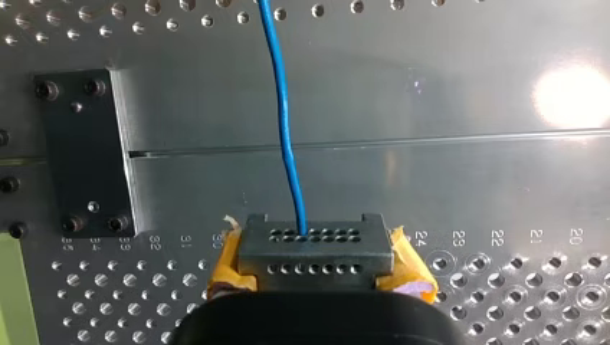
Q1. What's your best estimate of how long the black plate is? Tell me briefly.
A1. A ruler laid along the black plate would read about 0.098 meters.

